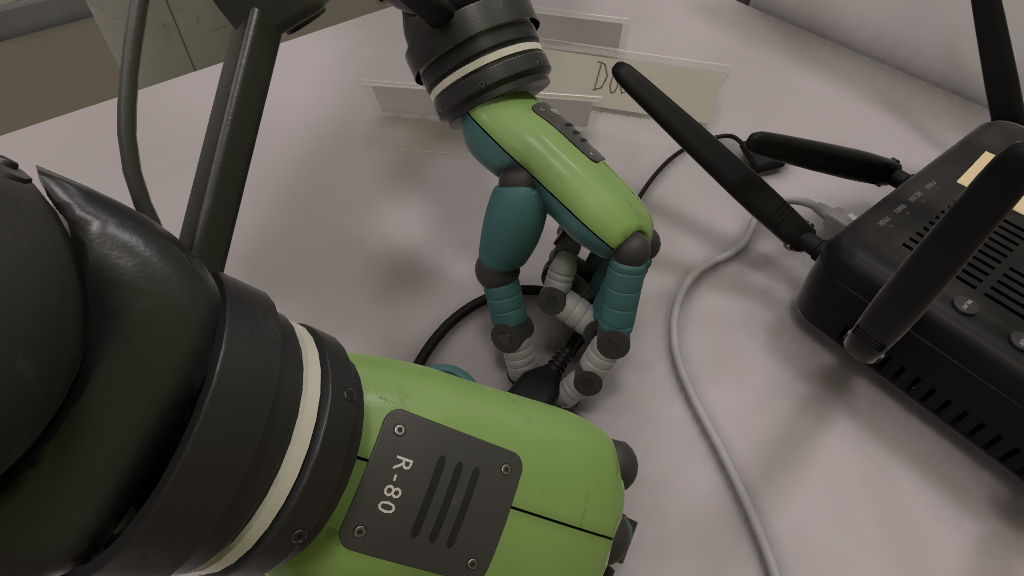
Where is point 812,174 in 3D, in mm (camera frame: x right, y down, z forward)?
(225, -85, 441)

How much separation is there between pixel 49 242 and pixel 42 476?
4.0cm

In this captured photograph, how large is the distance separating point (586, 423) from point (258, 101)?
12.4 centimetres

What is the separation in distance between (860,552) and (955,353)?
4.04 inches

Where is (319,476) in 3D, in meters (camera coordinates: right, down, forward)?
(-0.040, 0.039, 0.121)

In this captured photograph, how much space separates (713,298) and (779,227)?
56 millimetres

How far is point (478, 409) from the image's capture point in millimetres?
159

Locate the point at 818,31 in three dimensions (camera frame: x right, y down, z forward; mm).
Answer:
(303, -254, 583)

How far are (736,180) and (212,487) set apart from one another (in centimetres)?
31.2

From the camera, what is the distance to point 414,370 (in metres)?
0.160

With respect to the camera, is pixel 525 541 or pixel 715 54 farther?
pixel 715 54

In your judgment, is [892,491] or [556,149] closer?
[556,149]

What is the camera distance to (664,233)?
395mm

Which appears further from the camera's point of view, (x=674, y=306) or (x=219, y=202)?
(x=674, y=306)

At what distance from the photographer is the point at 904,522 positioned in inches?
10.85

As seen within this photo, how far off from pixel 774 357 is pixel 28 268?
332mm

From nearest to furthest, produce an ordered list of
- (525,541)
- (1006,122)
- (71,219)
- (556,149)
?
(71,219) → (525,541) → (556,149) → (1006,122)

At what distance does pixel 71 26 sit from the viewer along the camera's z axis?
2.043 m

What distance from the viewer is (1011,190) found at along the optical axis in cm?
17.7

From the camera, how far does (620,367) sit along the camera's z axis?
1.069 feet

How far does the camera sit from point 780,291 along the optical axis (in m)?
0.365

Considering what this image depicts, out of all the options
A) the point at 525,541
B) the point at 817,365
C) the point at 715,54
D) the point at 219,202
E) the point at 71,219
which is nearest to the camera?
the point at 71,219

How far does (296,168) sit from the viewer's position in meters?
0.427
